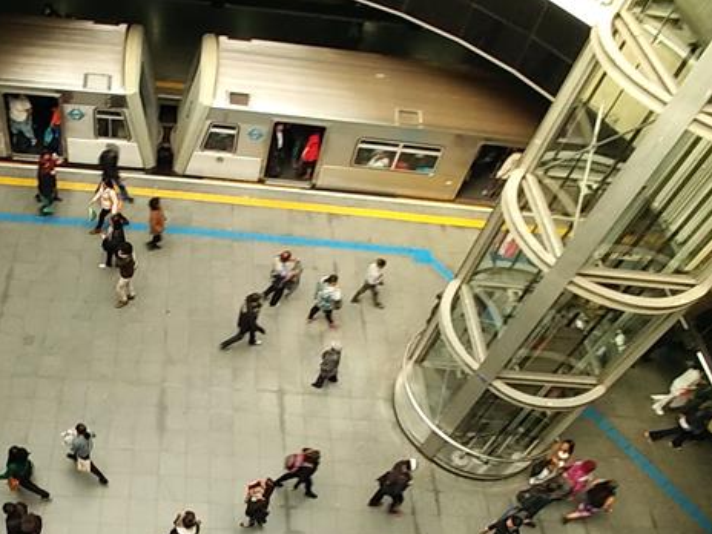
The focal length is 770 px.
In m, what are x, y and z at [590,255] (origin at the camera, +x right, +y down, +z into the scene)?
(2.61, -0.09, 9.67)

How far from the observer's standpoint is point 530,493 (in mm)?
11881

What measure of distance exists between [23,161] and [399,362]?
29.9ft

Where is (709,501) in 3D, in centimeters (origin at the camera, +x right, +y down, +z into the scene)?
(595, 410, 1437)

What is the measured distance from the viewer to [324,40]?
20533 mm

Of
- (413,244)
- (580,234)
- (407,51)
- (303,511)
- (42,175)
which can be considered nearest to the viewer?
(580,234)

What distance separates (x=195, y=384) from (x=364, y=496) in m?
3.47

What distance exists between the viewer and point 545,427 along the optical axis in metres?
12.6

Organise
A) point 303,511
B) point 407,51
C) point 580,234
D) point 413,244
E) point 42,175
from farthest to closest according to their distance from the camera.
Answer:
point 407,51 → point 413,244 → point 42,175 → point 303,511 → point 580,234

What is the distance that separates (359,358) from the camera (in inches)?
572

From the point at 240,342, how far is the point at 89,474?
386cm

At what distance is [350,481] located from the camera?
12.7 metres

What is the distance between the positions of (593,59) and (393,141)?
7742 mm

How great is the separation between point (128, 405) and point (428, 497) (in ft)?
17.3

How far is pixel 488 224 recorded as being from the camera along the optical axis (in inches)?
448

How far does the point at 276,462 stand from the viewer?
12641 mm

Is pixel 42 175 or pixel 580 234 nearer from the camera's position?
pixel 580 234

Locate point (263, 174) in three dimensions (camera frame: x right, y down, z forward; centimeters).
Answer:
(-212, -202, 1716)

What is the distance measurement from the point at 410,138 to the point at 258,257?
4075 millimetres

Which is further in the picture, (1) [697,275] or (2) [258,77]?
(2) [258,77]

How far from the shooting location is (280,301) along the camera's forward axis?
48.4 ft

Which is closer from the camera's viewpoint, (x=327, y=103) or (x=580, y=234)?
(x=580, y=234)

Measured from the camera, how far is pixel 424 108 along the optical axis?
1711 centimetres
